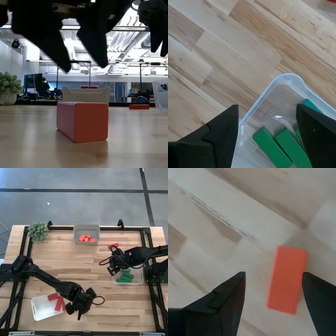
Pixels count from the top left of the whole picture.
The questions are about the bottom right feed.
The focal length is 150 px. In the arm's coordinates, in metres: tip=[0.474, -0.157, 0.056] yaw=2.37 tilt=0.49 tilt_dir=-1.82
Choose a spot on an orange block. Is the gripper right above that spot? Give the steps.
Orange block: pixel (286, 279)
Spot straight below the gripper: (282, 276)
Gap right in the image ≈ 0.003 m
Gap up in the image ≈ -0.004 m
Image right, in the arm's axes = (cos(yaw), sin(yaw)) = (cos(2.37), sin(2.37)) = (-0.717, 0.697)
Image up, in the arm's axes = (-sin(yaw), cos(yaw)) = (-0.697, -0.717)
Move = gap right · image right + gap up · image up = 0.003 · (-0.717, 0.697) + (-0.004) · (-0.697, -0.717) = (0.001, 0.005) m
Goal = tip + move = (0.474, -0.157) + (0.001, 0.005) = (0.475, -0.152) m
Length of the move = √(0.001² + 0.005²) = 0.005 m
Lined up (within 0.02 m)? 0.005 < 0.02, so yes
